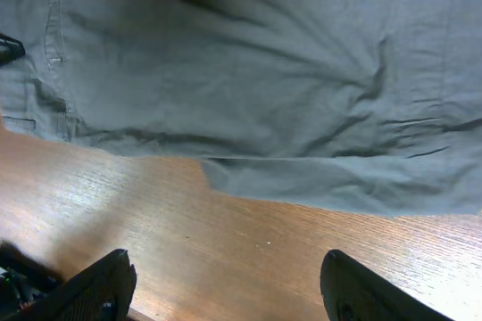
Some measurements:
Question: Before grasping the grey cloth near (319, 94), does the gripper need to go left? Format: JSON
Answer: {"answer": false}

Question: Along the approach vector, what's the offset from the TCP to the grey cloth, in meters? Format: JSON
Answer: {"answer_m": 0.190}

Question: What's the image-vertical offset of the grey cloth from the gripper's line in the wrist camera, in meters? Format: JSON Count up as positive.
Answer: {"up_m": 0.017}

